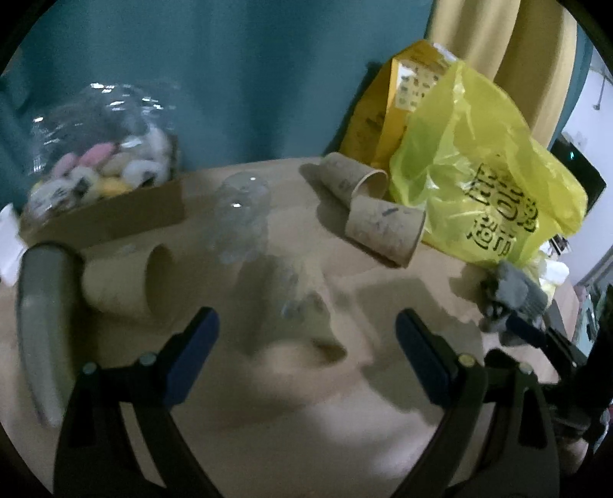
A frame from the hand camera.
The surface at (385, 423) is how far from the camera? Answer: 15.7cm
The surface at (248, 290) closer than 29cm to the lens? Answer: Yes
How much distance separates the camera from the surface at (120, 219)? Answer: 20.2cm
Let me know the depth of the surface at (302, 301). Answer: 15.7cm
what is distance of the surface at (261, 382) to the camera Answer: 17.0cm
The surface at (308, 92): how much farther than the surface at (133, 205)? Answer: 8.9cm
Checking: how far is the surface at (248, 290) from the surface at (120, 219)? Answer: 16.9cm
